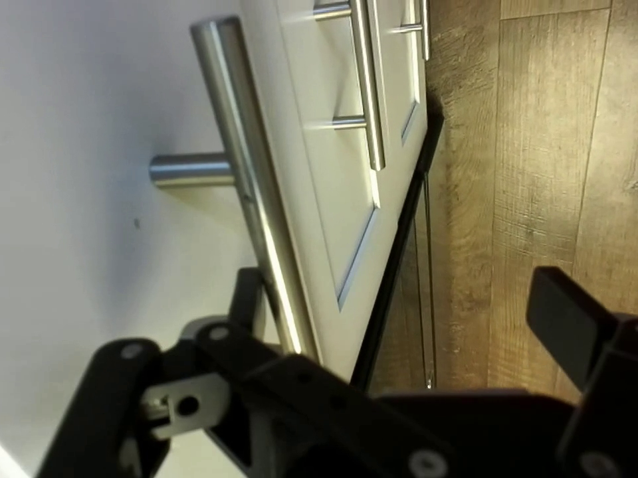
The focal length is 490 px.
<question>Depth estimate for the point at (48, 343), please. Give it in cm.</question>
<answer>about 12.9 cm</answer>
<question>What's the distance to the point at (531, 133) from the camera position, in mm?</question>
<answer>about 876 mm</answer>
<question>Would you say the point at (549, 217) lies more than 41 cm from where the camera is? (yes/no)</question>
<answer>yes</answer>
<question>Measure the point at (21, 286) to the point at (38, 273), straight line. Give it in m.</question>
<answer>about 0.006 m</answer>
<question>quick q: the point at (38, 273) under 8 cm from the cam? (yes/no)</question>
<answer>no</answer>
